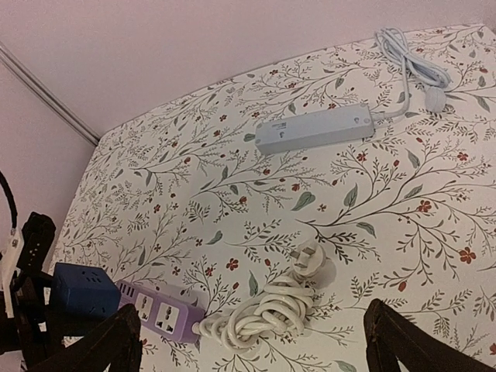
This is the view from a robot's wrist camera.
> Sliding the dark blue cube-shaped plug at (83, 290) straight sideways in the image until it meets the grey power strip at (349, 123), which direction would it travel: right or left?
right
> If the image were rotated by 180 degrees, would the dark blue cube-shaped plug at (83, 290) lie to the right or left of the grey power strip?
right
